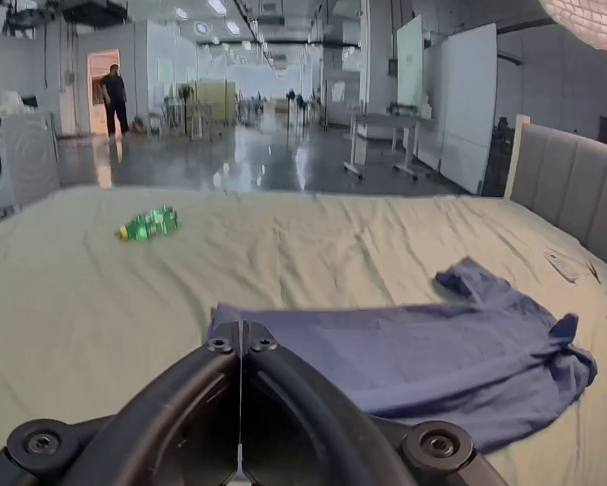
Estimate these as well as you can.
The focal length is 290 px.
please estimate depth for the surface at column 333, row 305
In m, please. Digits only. 0.497
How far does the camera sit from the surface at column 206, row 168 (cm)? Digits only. 328.8
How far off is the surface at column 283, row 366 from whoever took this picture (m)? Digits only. 0.083
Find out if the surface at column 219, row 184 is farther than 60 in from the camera yep
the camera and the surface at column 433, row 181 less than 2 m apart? nope
